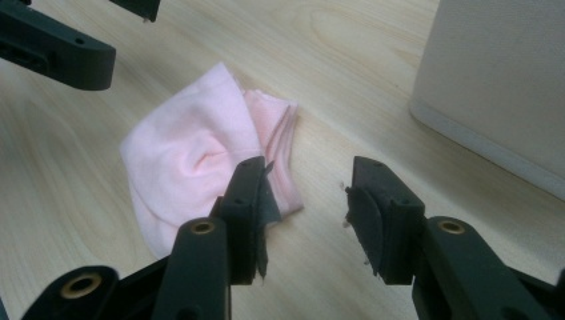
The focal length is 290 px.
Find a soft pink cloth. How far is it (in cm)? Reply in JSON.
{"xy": [219, 126], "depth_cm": 15.9}
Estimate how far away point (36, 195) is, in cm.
18.2
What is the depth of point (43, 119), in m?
0.21
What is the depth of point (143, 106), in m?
0.20
